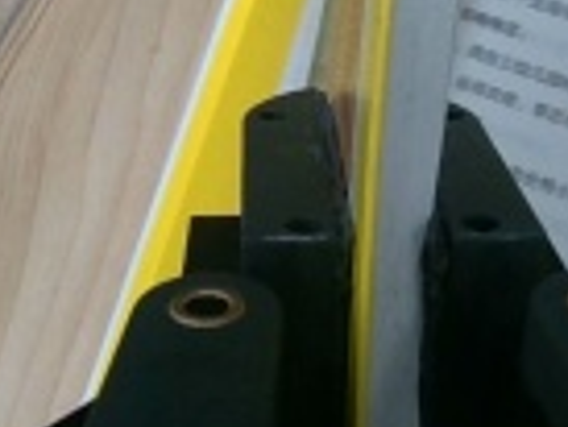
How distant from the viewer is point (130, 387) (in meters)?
0.07

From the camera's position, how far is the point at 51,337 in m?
0.25

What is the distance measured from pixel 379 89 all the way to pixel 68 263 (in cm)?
18.5

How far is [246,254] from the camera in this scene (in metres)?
0.09

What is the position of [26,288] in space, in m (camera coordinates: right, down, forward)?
(-0.074, 0.021, 0.261)

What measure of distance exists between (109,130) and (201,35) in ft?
0.13

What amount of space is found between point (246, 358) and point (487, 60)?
178mm

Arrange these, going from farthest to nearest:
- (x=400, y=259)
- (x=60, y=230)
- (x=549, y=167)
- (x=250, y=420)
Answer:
(x=60, y=230) > (x=549, y=167) > (x=400, y=259) > (x=250, y=420)

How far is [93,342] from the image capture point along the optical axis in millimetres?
246

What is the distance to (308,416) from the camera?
8.8cm

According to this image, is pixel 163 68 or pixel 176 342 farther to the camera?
pixel 163 68

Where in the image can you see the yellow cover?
(275, 6)

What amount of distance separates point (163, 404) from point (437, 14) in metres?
0.05

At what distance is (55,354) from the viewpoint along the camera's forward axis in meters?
0.25

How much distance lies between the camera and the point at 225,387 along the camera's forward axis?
6.8cm

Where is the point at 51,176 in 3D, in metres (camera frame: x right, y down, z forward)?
(-0.071, -0.011, 0.274)

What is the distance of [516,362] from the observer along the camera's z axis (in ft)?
0.28
